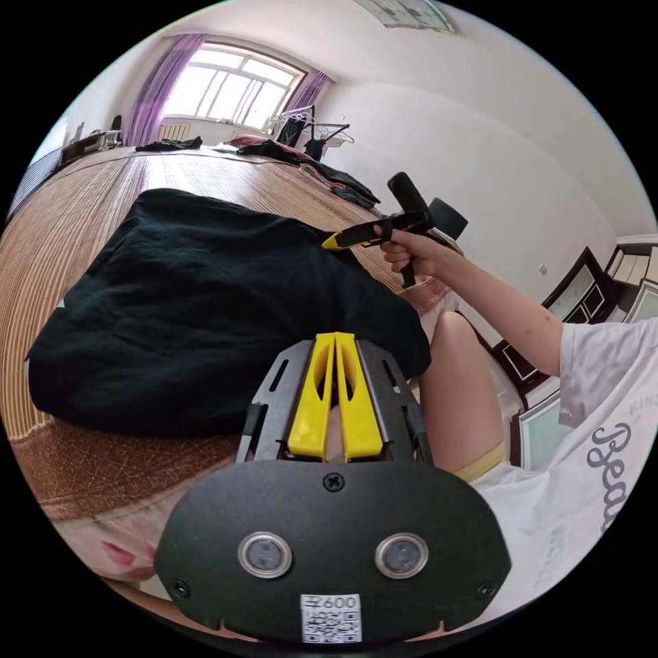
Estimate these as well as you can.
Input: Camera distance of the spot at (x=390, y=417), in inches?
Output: ~2.8 in
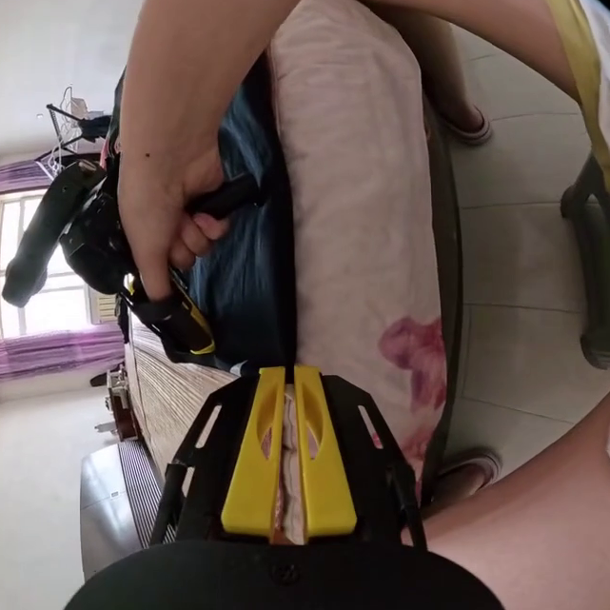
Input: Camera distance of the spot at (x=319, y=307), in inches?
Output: ~9.5 in
